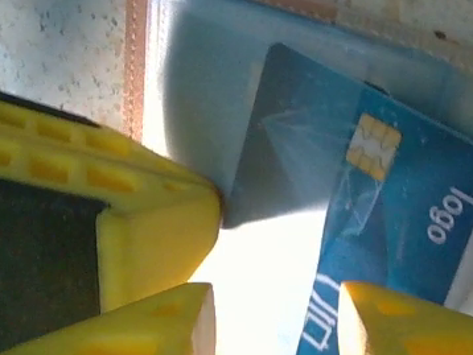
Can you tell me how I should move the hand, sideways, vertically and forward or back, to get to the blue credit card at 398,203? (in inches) right: 0.9; up: 0.5; forward: 0.6
